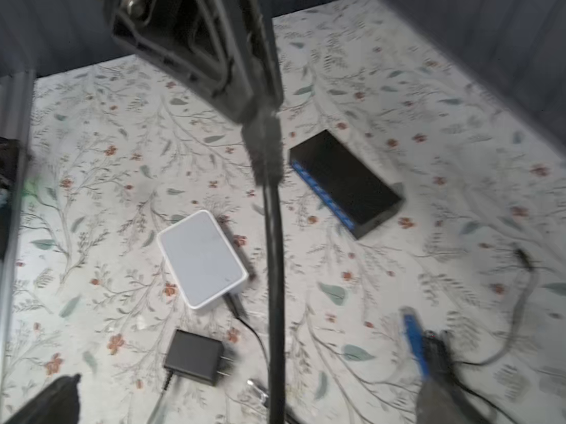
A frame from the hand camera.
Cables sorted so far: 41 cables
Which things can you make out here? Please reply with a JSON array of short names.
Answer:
["white rounded box", "black box with a blue side", "black power adapter", "cables", "blue connector or cable end", "dark upright rod or strip", "floral cloth"]
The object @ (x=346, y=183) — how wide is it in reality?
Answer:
7.1 cm.
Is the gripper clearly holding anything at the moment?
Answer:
No, nothing is clearly held
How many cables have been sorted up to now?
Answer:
So far, 41 cables have been sorted.
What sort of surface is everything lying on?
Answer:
A pale cloth with a floral print
